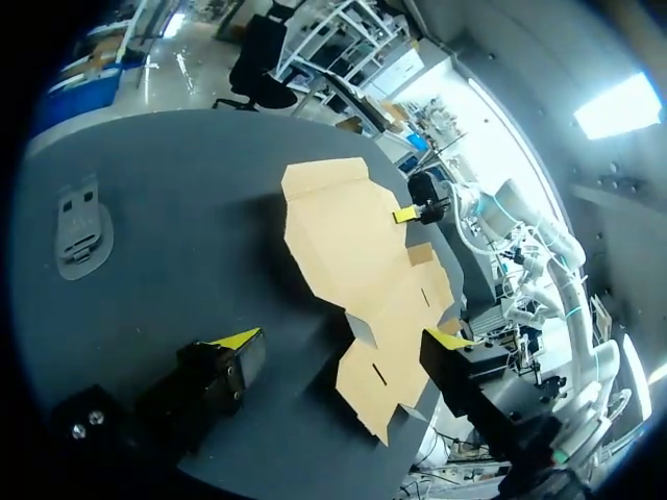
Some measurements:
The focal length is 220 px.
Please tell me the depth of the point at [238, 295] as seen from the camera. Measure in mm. 204 mm
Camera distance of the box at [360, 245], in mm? 299 mm
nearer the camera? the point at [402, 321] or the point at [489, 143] The point at [402, 321]
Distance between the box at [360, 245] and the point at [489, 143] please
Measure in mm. 4924 mm
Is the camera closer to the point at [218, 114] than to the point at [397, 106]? Yep
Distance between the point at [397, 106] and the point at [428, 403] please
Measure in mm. 1776 mm
